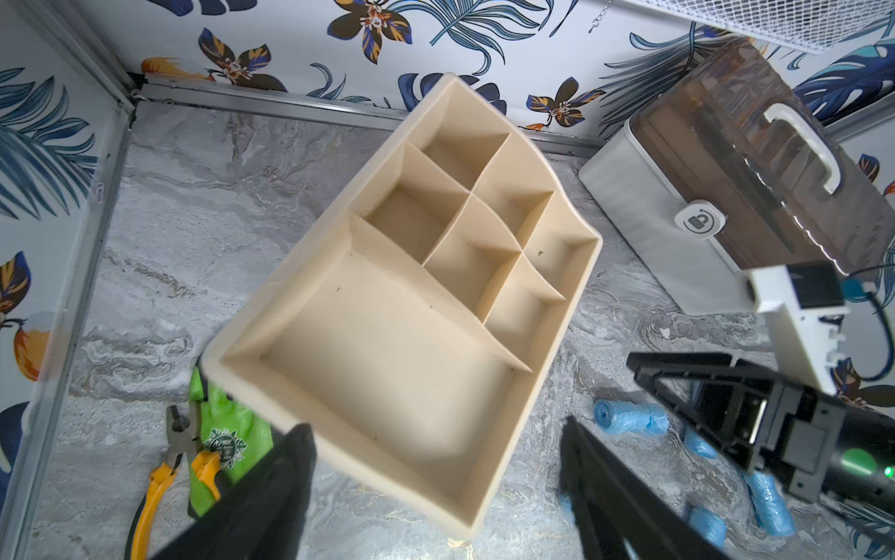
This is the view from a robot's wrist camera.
The off-center distance of the beige organizer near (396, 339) from the gripper centerline is 1.1 inches to the left.
In the pointing direction, the distance still to close between the jaws and the green work glove is 6.7 inches.
Lining my fingers up with the green work glove takes a sideways move of 9.0 inches to the left.
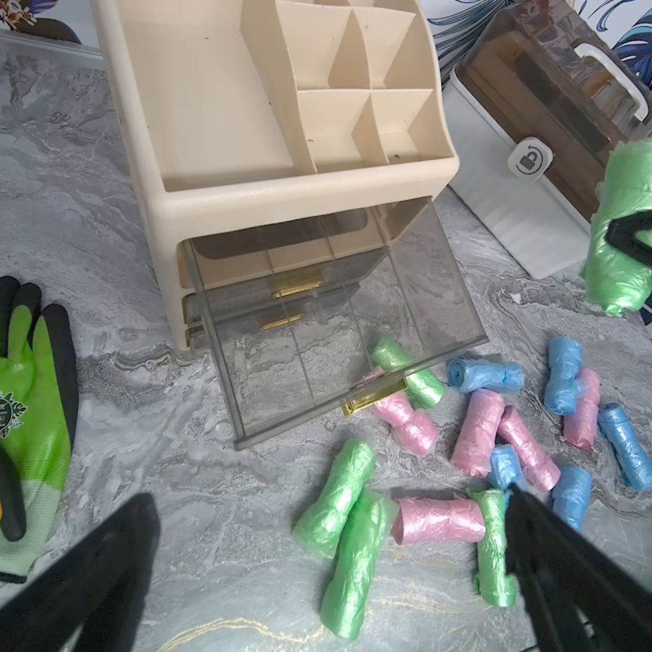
The off-center distance of the green work glove from the gripper centerline is 11.5 inches to the left.
In the pointing direction, the distance still to close between the jaws and the green work glove is 8.7 inches.
Lining my fingers up with the green roll near (319, 526) takes a sideways move of 0.6 inches to the left.
